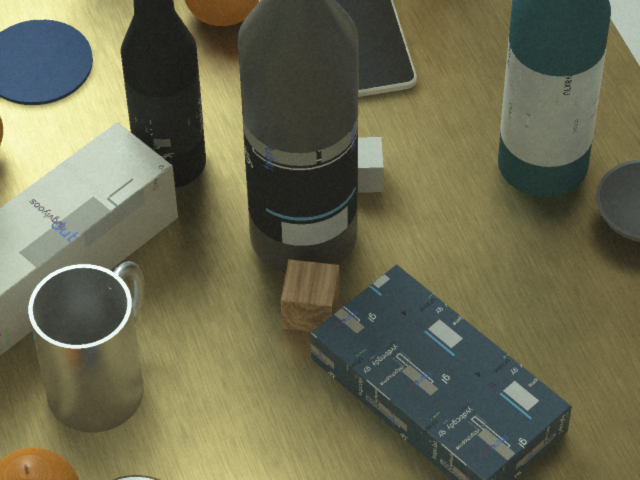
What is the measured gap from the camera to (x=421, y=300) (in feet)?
5.309

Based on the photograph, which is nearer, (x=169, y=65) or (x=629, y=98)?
(x=169, y=65)

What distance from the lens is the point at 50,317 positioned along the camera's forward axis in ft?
5.154

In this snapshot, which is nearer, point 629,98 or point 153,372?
point 153,372

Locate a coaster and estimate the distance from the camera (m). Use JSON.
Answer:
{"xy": [42, 61], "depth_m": 1.816}

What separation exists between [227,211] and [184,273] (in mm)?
71

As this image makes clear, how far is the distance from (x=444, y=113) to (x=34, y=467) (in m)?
0.499

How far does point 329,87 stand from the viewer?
1506 mm

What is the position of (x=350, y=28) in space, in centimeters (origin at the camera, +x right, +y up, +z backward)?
(2.2, 15.3, -151.1)

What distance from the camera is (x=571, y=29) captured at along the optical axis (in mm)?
1571

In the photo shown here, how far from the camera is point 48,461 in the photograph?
150.7cm

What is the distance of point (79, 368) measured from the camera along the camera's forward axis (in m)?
1.522

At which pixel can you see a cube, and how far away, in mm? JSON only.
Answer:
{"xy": [309, 294], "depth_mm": 1619}

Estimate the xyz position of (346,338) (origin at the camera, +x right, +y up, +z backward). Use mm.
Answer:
(20, -75, -1598)

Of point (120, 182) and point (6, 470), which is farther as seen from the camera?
point (120, 182)

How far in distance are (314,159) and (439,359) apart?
0.179 meters

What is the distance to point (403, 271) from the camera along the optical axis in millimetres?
1635

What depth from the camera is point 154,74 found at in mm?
1623

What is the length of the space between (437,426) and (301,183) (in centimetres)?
21.0
